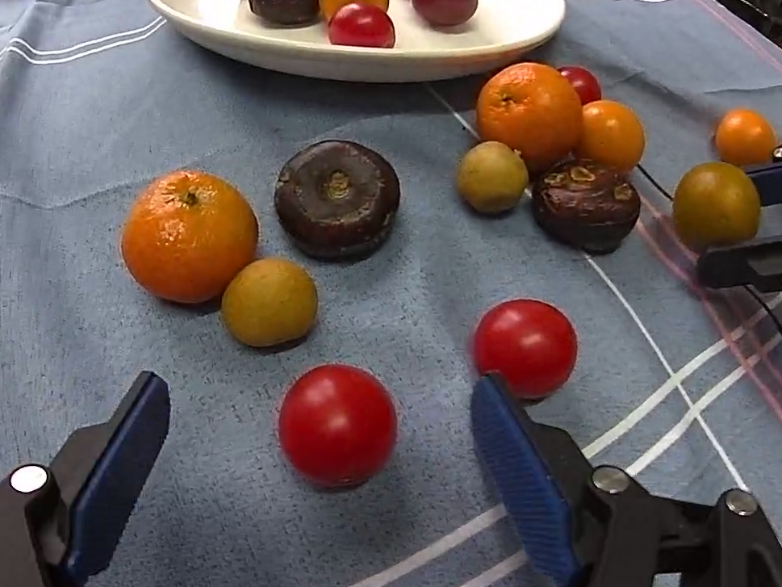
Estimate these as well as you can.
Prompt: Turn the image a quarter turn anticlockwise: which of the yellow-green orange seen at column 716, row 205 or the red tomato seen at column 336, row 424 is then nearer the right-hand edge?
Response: The red tomato

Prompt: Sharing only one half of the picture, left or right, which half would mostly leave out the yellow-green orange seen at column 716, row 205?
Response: Left

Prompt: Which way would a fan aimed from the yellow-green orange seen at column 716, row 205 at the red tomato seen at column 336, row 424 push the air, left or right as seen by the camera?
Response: Left

